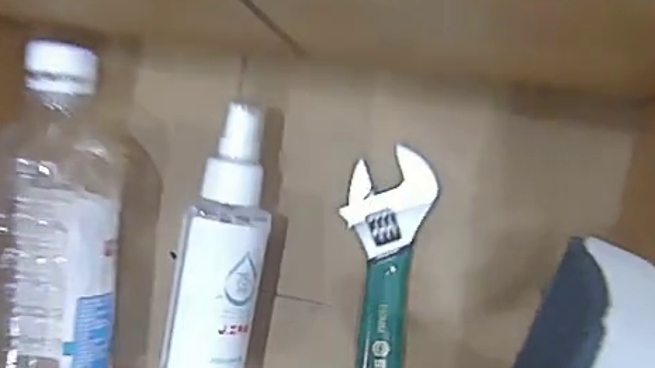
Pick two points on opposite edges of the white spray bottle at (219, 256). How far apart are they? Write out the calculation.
Real size ≈ 3.9 cm
Edge pixels: (179, 249), (264, 265)
Size in pixels = √((264 - 179)² + (265 - 249)²) = 86 px
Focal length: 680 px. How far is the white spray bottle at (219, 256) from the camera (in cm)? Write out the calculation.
Distance from the camera = focal length × real size / size in pixels = 680 × 3.9 / 86 = 30.8 cm
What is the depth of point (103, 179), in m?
0.31
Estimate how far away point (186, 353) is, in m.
0.30
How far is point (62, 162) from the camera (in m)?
0.29
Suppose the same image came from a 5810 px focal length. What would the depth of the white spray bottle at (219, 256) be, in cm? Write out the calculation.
Distance from the camera = focal length × real size / size in pixels = 5810 × 3.9 / 86 = 263.5 cm
